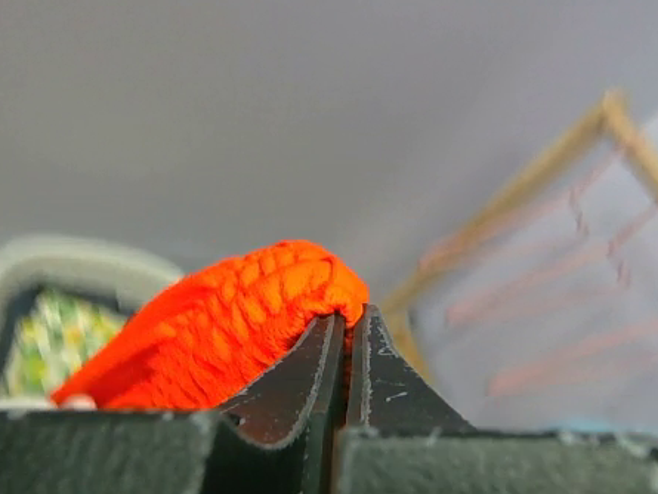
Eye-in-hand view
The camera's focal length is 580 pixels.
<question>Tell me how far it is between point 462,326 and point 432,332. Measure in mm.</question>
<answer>79 mm</answer>
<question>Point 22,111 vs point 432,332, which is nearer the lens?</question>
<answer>point 22,111</answer>
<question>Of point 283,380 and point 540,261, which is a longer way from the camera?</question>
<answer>point 540,261</answer>
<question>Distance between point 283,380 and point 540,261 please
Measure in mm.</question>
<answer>980 mm</answer>
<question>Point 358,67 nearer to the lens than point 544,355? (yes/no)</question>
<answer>yes</answer>
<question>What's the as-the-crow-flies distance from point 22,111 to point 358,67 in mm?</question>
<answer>364 mm</answer>
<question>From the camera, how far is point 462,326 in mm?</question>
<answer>1108 mm</answer>
